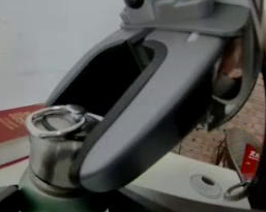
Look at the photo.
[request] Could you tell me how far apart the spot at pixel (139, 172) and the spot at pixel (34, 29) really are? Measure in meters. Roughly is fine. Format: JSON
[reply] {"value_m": 0.52}
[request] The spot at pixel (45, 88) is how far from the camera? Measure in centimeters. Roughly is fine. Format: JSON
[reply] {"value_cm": 50}
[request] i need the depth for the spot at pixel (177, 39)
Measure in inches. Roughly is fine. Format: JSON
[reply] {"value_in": 3}
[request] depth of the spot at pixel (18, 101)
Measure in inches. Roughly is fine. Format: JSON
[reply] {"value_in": 15}
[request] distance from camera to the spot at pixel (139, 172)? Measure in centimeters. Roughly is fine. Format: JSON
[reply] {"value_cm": 7}
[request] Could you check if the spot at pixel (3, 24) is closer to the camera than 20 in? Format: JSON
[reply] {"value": true}
